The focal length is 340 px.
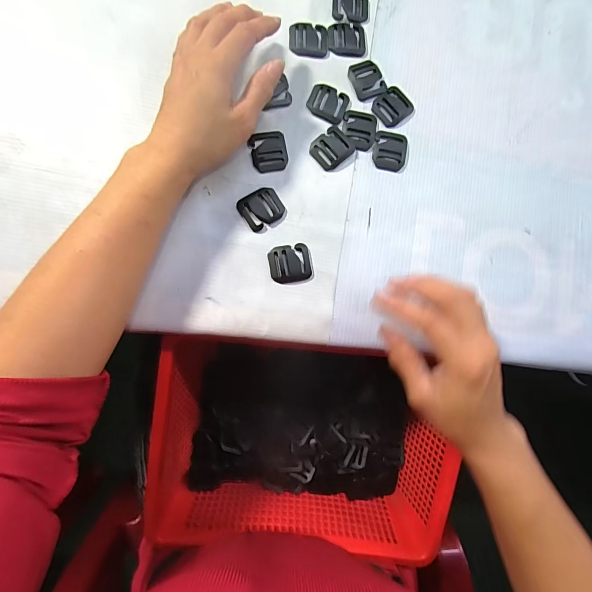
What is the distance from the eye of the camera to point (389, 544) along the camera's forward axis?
371 mm

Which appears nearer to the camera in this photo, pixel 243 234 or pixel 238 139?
pixel 238 139

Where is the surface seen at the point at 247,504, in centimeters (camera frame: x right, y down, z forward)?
(-5.3, 23.1, 38.8)

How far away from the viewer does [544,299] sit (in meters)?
0.32

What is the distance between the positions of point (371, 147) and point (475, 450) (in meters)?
0.26

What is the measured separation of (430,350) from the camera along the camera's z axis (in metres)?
0.24

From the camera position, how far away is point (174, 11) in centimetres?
30.1

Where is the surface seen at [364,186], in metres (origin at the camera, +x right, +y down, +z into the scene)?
(0.062, -0.099, 0.308)

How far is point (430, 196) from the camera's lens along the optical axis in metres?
0.31

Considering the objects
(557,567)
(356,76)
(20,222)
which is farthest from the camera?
(356,76)

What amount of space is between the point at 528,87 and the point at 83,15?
0.42 metres

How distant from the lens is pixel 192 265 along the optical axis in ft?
0.93

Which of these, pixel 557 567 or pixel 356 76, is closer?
pixel 557 567

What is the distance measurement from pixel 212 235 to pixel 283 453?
0.26m

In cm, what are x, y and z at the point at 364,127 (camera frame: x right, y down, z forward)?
(6.3, -15.4, 30.9)

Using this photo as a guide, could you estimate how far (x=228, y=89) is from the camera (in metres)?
0.25

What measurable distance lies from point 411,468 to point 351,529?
95 mm

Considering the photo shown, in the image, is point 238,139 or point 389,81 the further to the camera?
point 389,81

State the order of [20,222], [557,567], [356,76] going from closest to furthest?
1. [557,567]
2. [20,222]
3. [356,76]

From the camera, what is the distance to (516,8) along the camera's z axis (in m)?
0.34

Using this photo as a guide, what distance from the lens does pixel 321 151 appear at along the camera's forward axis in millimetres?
303

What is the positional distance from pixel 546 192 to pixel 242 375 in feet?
1.22

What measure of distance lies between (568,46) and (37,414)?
22.14 inches
